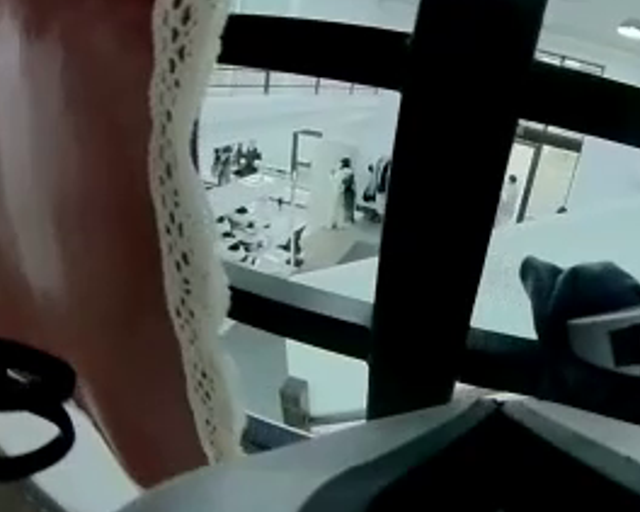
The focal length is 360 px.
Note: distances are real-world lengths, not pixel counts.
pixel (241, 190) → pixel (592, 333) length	16.7 feet
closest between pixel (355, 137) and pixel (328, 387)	pixel (328, 387)
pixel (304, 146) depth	28.3 feet
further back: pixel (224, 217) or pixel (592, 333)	pixel (224, 217)
